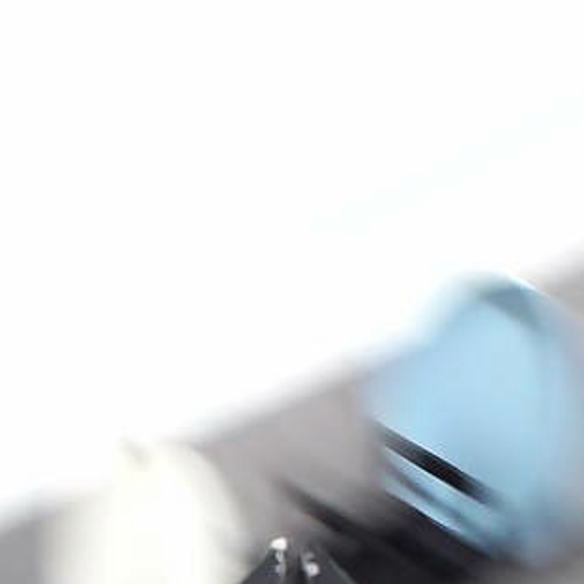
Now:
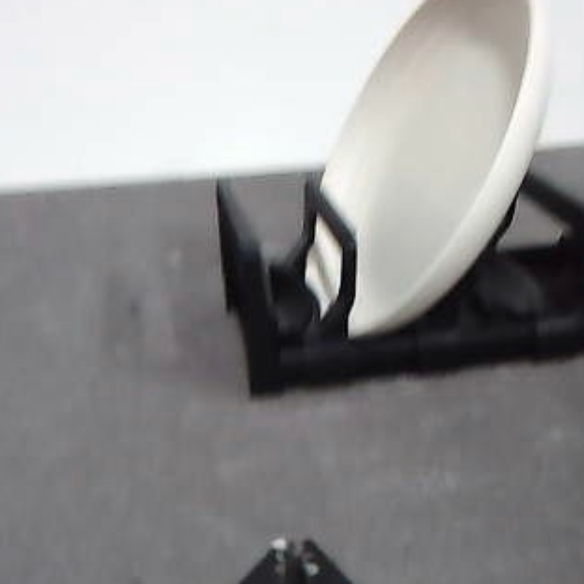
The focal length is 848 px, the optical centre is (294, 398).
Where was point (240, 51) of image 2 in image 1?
out of view
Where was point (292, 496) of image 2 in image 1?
out of view
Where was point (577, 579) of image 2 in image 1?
out of view
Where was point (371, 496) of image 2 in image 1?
out of view
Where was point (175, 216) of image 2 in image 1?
out of view
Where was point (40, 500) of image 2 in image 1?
out of view
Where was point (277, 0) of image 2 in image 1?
out of view
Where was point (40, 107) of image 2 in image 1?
out of view
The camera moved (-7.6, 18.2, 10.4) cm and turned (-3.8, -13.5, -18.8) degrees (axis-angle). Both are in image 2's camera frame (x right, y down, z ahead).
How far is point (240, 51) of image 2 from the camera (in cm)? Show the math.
Same point in image 1: out of view, so can't triangulate
Depth by eye ≈ 72.0 cm
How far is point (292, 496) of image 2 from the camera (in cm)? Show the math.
Same point in image 1: out of view, so can't triangulate
Depth by eye ≈ 35.4 cm
